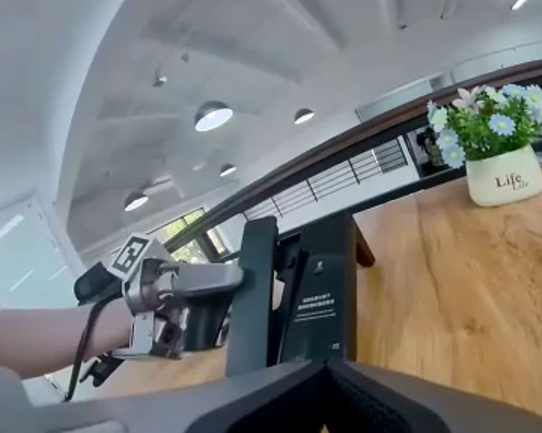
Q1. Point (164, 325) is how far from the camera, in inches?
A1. 9.7in

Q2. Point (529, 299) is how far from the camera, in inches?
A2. 4.0in

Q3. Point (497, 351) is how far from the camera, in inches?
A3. 3.6in

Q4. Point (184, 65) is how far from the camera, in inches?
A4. 132.3in

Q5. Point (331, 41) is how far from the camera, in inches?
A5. 170.8in

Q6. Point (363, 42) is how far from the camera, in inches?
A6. 166.9in

